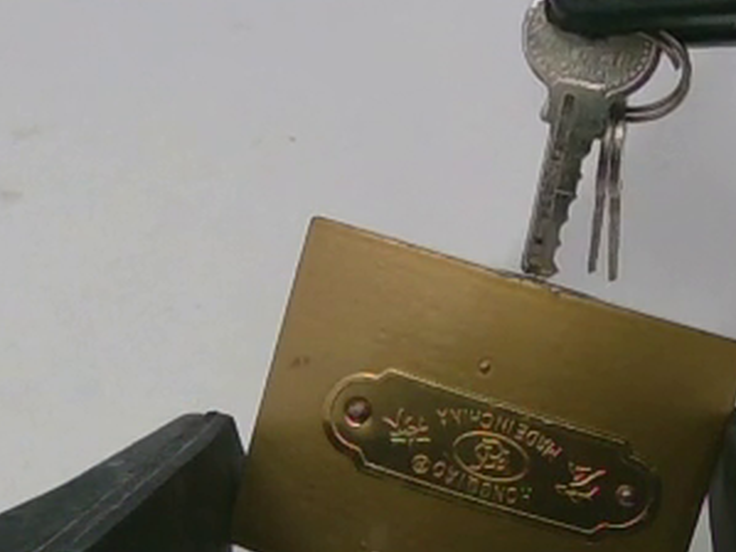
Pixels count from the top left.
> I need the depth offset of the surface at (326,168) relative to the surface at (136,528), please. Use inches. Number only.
8.6
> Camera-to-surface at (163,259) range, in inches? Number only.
12.2
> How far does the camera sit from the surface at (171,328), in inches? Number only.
11.4
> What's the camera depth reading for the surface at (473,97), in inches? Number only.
13.6
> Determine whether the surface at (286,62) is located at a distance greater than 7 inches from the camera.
yes
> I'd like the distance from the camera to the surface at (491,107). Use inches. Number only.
13.4
